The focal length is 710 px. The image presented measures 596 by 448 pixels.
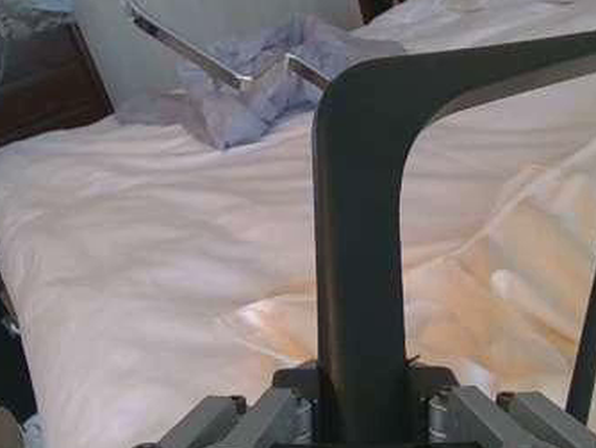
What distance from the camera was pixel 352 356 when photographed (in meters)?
0.190

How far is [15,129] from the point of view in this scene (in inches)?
110.23

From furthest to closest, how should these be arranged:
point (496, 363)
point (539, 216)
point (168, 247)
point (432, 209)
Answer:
point (168, 247)
point (432, 209)
point (539, 216)
point (496, 363)

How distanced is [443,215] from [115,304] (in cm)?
29.6

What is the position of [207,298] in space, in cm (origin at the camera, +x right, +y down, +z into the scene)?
(-7.4, 6.2, 58.3)

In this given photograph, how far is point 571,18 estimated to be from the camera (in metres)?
1.092

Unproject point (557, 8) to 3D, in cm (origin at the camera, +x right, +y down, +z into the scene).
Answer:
(46.2, -38.4, 123.0)

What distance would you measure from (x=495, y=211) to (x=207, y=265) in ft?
0.851

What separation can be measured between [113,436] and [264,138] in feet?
2.065

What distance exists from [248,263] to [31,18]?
245.5cm

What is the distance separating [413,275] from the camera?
0.498 meters

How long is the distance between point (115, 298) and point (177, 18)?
10.031ft

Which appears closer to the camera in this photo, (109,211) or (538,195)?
(538,195)

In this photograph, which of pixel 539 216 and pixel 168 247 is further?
pixel 168 247

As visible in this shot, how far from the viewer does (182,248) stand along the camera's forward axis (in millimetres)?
701

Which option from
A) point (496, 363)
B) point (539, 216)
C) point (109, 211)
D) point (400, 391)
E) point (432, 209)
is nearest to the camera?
point (400, 391)

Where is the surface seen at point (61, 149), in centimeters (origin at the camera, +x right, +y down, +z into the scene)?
(-45.5, -14.4, 137.0)

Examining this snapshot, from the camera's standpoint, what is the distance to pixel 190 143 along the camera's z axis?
1.127 metres

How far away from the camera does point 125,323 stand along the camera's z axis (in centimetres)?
57.7

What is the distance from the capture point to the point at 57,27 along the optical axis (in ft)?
9.150

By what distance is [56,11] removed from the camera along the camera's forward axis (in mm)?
2761

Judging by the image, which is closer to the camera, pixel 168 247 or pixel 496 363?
pixel 496 363

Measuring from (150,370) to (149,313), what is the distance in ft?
0.284
